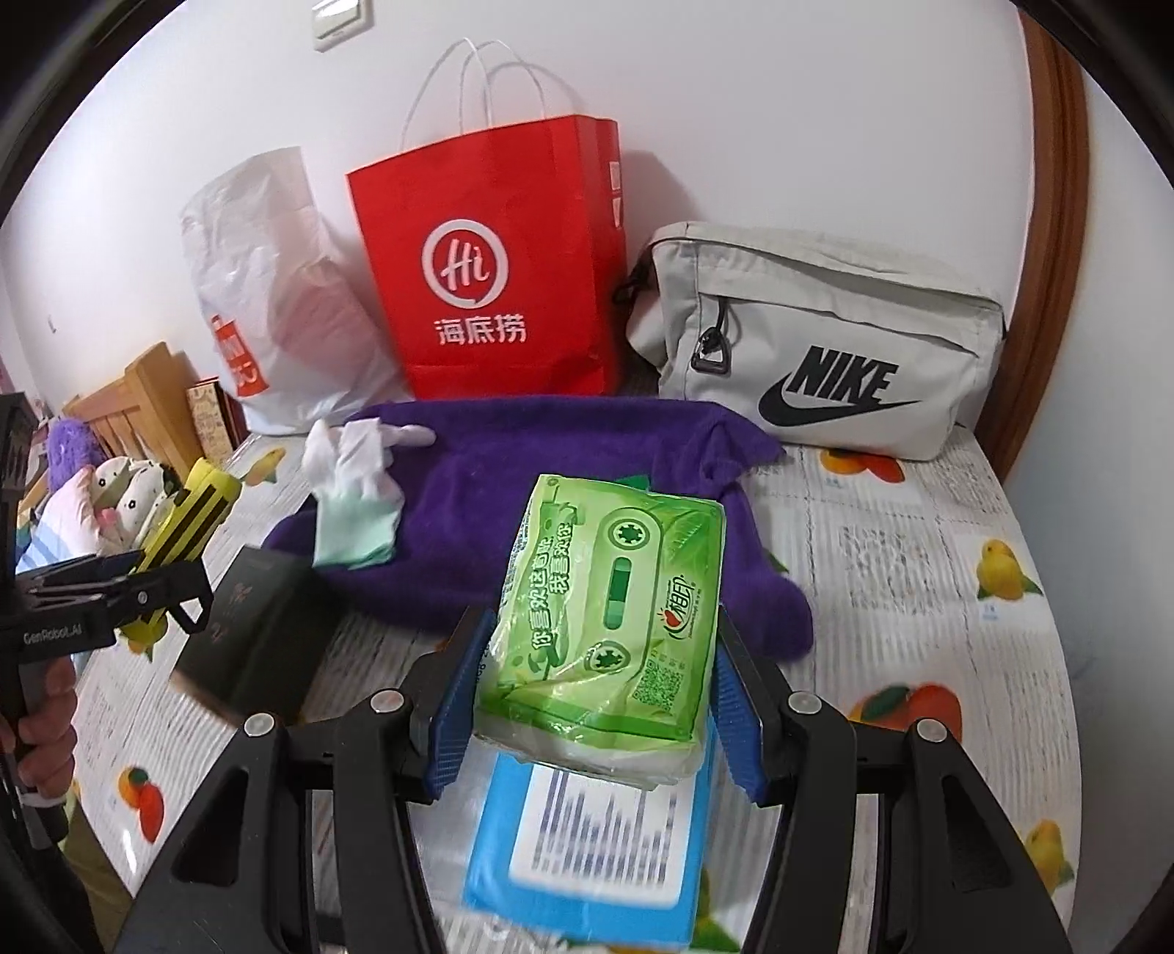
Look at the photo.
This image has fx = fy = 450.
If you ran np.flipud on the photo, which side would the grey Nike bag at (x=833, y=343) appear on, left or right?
Right
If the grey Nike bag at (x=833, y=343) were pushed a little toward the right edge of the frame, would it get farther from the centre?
Yes
